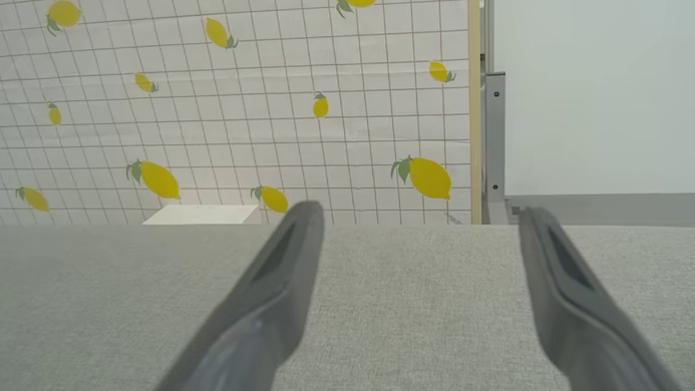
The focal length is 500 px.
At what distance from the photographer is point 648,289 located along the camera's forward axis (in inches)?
13.38

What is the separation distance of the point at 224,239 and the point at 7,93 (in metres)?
0.905

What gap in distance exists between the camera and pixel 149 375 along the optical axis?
0.325 meters

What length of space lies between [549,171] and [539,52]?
26.6 centimetres

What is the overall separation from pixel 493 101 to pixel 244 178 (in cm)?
54.2

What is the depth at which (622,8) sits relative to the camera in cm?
88.6

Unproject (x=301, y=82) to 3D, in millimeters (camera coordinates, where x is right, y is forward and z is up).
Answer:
(-86, 949, 215)

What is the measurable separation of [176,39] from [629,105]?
91.2cm

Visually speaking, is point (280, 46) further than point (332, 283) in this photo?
Yes

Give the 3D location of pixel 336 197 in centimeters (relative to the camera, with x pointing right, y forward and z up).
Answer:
(-2.0, 103.4, -0.2)

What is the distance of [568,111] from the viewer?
0.995 m

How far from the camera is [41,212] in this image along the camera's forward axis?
4.088 feet

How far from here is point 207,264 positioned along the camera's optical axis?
44.9 cm

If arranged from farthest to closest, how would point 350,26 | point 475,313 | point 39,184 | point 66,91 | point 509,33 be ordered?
point 39,184 > point 66,91 > point 509,33 > point 350,26 > point 475,313

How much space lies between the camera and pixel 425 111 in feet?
2.995

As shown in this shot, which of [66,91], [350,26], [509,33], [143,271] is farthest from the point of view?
[66,91]

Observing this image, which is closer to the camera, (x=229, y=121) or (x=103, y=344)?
(x=103, y=344)

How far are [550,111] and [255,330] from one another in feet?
3.417

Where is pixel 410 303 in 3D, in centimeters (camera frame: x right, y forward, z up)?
(4.6, 36.0, -7.8)

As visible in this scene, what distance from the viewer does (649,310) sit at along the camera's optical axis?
31.8cm

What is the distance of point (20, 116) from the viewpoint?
1.136m

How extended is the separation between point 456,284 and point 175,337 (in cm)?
20.3
